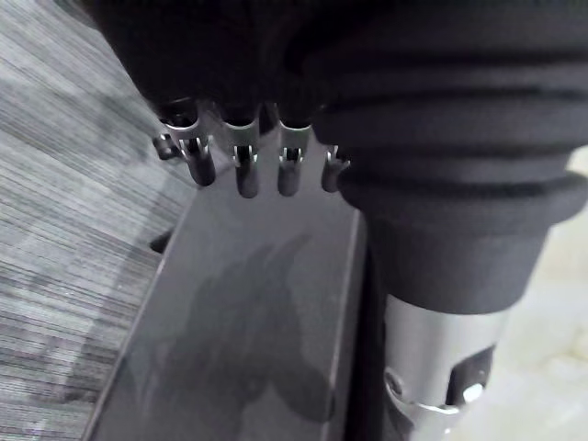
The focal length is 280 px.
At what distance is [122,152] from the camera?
627mm

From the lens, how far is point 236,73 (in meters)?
0.06

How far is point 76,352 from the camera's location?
1.738 feet

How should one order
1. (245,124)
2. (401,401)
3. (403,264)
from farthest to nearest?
(245,124) → (401,401) → (403,264)

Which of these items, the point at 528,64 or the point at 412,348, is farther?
the point at 412,348

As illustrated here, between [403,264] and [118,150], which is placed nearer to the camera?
[403,264]

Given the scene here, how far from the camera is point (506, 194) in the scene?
0.05 meters

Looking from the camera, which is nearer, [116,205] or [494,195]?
[494,195]

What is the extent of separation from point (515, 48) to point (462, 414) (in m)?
0.09

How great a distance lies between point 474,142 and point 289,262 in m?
0.20

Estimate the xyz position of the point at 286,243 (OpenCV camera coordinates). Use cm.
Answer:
(-1.4, 1.3, 25.5)

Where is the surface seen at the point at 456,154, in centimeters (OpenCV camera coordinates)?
(2.7, -1.3, 4.8)

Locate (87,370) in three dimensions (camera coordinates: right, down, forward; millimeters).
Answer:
(-413, 272, 537)

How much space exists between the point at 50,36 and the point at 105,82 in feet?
0.40

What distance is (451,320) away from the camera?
6.1 cm

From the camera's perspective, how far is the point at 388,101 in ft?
0.16

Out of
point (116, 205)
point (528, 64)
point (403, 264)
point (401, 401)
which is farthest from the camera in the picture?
point (116, 205)

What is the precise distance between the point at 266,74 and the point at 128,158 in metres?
0.70

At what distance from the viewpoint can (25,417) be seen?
1.527 ft

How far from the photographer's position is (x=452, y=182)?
0.162 feet

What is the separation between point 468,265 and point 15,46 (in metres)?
0.83

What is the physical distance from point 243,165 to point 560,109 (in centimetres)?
14.2

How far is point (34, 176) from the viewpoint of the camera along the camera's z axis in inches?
20.45
